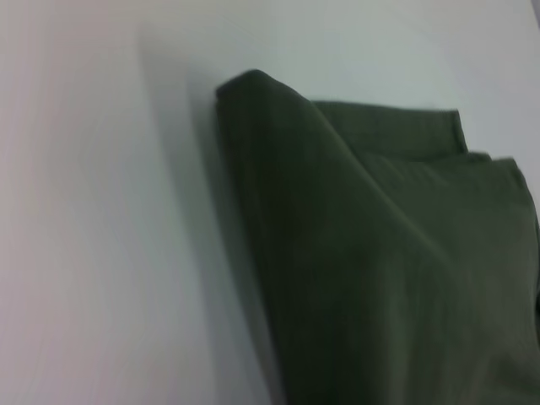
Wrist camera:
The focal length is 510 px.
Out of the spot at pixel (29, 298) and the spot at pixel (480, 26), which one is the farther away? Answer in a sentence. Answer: Between the spot at pixel (29, 298) and the spot at pixel (480, 26), the object deeper in the scene is the spot at pixel (480, 26).
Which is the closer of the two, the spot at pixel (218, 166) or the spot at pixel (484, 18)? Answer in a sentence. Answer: Of the two, the spot at pixel (218, 166) and the spot at pixel (484, 18), the one nearest the camera is the spot at pixel (218, 166).
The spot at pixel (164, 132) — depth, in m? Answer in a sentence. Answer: The camera is separated from the spot at pixel (164, 132) by 0.197 m.
